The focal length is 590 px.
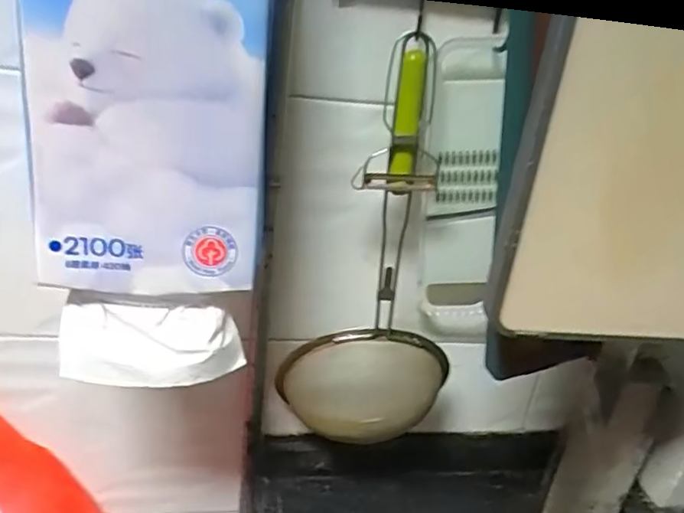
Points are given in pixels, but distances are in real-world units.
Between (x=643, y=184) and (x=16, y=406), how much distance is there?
0.616 m

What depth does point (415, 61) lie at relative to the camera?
1.584 feet

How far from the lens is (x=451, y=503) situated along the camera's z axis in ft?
2.238

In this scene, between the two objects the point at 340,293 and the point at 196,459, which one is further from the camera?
the point at 196,459

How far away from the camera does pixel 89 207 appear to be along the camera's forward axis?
16.26 inches

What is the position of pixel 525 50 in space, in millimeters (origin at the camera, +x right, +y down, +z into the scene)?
(106, -119, 342)

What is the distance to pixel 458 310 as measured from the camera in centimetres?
59.7

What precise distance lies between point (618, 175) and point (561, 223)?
4.5 centimetres

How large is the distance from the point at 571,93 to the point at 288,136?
12.22 inches

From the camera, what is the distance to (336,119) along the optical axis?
0.523 m

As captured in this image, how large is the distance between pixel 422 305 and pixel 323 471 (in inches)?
9.40

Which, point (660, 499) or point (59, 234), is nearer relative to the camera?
point (59, 234)

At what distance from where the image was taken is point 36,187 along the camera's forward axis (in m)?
0.410

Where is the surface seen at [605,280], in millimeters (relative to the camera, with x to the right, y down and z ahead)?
(182, 17, 408)

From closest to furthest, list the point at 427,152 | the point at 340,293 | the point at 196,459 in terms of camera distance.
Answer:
the point at 427,152
the point at 340,293
the point at 196,459

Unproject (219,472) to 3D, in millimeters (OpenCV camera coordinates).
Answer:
(-142, 249, 684)

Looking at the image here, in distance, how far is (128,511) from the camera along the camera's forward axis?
695 millimetres

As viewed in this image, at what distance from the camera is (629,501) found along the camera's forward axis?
2.180 feet

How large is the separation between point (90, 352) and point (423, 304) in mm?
311

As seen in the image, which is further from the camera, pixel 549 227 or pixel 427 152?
pixel 427 152

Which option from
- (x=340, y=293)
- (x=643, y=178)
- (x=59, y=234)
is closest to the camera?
(x=643, y=178)

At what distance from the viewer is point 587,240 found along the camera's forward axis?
39.4 centimetres

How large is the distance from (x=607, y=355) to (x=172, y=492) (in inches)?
19.86
